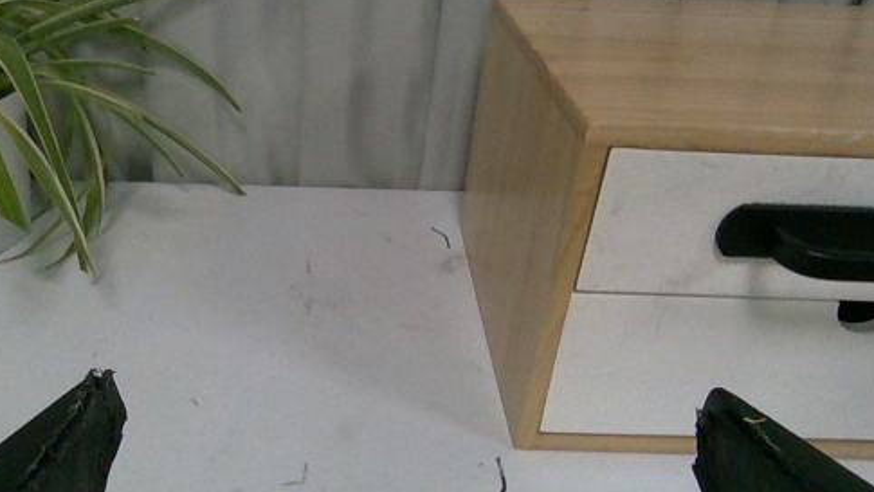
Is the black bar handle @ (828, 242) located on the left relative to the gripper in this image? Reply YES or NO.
NO.
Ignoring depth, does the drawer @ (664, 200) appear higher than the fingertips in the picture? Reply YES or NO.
YES.
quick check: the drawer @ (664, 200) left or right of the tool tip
Right.
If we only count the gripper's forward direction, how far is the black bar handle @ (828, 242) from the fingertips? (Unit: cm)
20.2 cm.
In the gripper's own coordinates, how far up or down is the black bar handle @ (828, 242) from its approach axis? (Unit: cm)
Down by 9.9 cm.
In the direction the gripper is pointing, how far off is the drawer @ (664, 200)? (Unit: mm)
221 mm.
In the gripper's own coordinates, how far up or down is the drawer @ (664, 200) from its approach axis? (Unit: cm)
Down by 8.7 cm.
